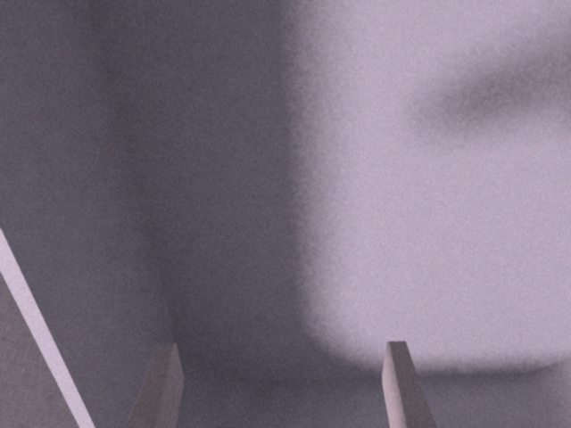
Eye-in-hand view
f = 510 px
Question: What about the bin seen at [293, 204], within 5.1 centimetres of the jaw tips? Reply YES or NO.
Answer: NO

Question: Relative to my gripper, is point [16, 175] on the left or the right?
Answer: left

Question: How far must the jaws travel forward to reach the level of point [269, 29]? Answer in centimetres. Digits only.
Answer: 9.2

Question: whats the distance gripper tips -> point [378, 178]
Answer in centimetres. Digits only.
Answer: 9.9

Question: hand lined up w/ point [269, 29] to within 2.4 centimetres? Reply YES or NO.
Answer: NO

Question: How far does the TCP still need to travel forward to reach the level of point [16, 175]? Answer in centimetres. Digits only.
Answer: 2.0

